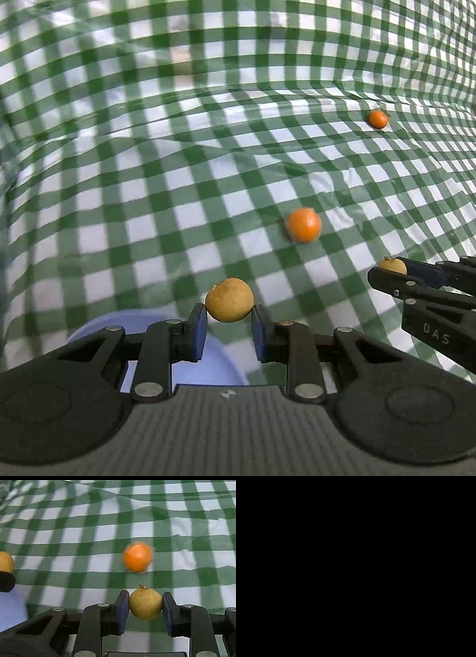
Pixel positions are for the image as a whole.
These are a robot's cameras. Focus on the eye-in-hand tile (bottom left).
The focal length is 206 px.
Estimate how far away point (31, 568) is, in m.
0.29
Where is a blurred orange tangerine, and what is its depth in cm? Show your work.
Location: (137, 556)
Endpoints: (137, 541), (137, 572)
Size in pixels = 572 − 541 = 31 px
Real size ≈ 4.0 cm
Depth = focal length × real size / size in pixels = 206 × 4.0 / 31 = 26.6 cm
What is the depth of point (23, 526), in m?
0.35
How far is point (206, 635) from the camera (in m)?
0.07
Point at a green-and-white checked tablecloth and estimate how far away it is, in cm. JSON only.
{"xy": [202, 534], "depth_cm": 29.4}
